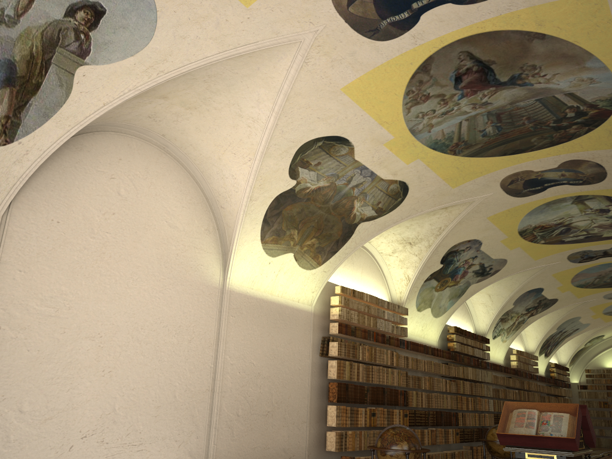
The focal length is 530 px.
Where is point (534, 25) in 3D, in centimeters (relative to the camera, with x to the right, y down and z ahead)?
(348, -326, 808)

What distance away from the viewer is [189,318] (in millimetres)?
10472

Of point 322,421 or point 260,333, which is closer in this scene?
point 260,333

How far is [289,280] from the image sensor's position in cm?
1285

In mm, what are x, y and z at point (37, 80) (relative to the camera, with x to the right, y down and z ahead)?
(-3750, -2221, 7397)

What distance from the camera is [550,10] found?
303 inches

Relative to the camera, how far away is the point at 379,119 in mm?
10500

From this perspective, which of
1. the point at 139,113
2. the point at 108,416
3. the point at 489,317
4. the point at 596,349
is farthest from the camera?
the point at 596,349

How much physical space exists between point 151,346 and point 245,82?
16.5 feet

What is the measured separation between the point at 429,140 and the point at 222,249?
5.06m

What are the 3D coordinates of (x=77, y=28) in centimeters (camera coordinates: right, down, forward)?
(-309, -287, 717)

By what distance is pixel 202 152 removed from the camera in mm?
10636

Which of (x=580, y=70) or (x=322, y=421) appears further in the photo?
(x=322, y=421)

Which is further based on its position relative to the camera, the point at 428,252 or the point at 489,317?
the point at 489,317

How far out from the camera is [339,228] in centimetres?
1316

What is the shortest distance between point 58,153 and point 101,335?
10.2 feet

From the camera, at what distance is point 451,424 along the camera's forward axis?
60.1 ft

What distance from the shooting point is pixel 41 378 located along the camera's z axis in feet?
26.3

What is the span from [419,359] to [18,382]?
1228cm

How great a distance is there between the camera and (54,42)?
7183mm

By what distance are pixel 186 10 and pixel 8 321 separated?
518cm

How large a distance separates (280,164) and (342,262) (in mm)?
4224

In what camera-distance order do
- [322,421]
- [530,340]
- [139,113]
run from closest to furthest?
[139,113] → [322,421] → [530,340]
